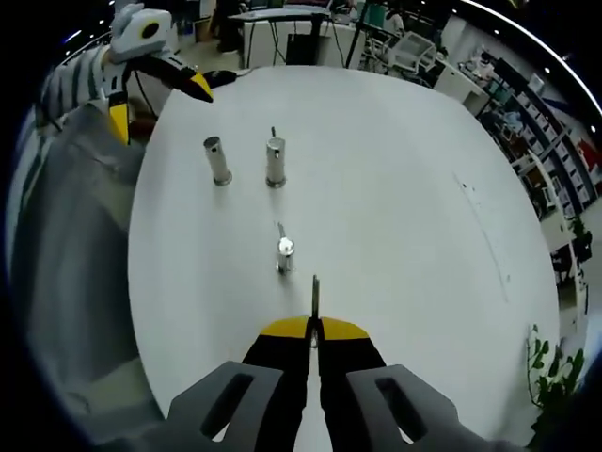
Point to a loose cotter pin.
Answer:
[315,295]

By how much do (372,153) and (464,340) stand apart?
1.075 feet

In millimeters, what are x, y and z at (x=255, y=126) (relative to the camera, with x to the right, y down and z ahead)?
(-90, -170, 287)

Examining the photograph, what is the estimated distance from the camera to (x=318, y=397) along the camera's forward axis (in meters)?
0.151

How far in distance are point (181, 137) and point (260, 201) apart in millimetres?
205

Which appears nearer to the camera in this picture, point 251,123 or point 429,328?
point 429,328

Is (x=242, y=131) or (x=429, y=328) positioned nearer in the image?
(x=429, y=328)

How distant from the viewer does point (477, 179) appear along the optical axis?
0.345 meters

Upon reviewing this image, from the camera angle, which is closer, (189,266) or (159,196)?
(189,266)

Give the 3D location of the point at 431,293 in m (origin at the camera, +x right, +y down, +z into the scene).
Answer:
(0.156, 0.081, 0.215)

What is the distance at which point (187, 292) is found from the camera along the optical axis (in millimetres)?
176

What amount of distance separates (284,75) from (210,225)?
1.383 feet

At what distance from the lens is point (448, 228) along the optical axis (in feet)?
0.860

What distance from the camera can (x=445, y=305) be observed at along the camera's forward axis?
0.210m

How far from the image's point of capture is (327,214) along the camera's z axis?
238mm

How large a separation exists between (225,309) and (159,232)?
12.8 cm

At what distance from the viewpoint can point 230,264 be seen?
0.196 m

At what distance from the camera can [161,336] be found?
148 mm
